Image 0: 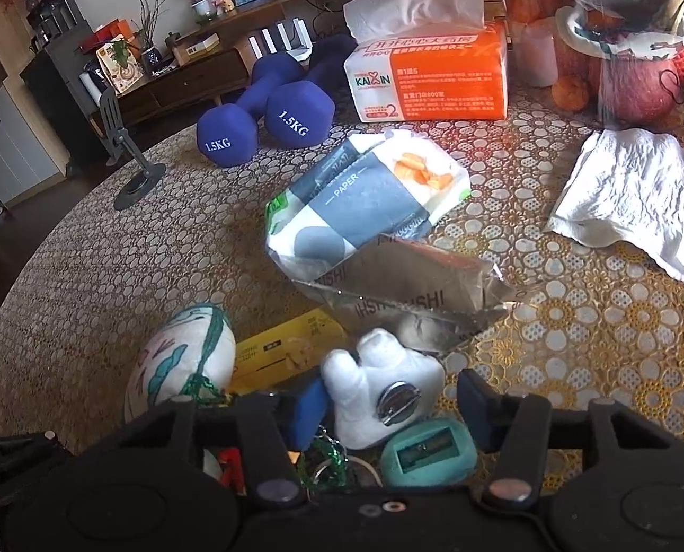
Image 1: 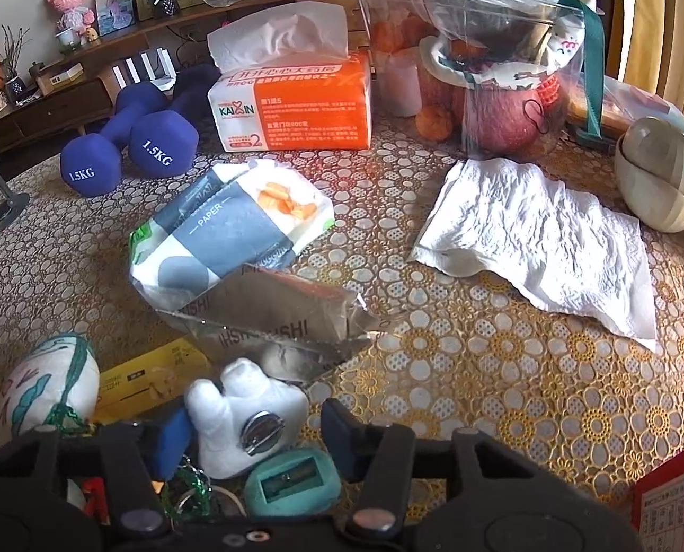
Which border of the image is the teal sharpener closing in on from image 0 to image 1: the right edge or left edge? left edge
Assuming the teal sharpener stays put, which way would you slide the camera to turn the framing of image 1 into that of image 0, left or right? left
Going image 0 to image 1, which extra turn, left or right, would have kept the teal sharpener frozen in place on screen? left
